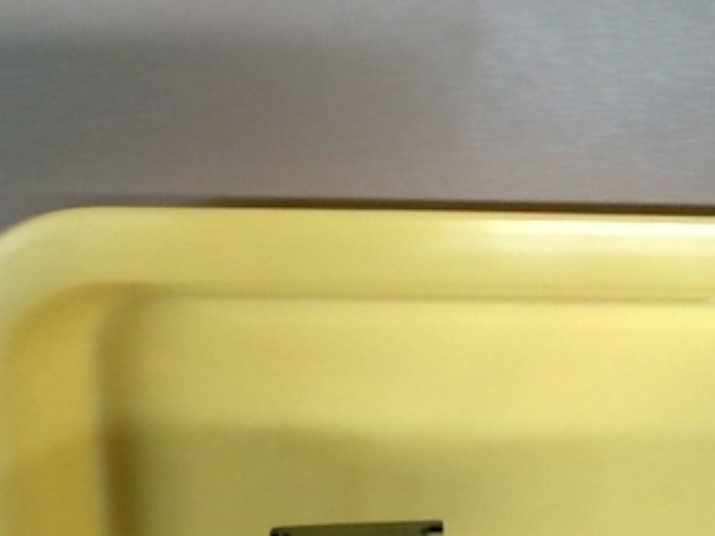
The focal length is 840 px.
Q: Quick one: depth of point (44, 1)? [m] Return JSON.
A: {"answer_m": 0.179}
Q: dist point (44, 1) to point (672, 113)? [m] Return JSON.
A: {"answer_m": 0.136}
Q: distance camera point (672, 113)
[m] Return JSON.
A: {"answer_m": 0.181}
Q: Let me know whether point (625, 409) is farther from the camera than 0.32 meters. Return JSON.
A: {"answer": false}
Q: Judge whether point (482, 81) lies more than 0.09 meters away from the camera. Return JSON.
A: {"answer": true}
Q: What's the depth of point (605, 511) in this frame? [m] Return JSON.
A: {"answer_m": 0.199}
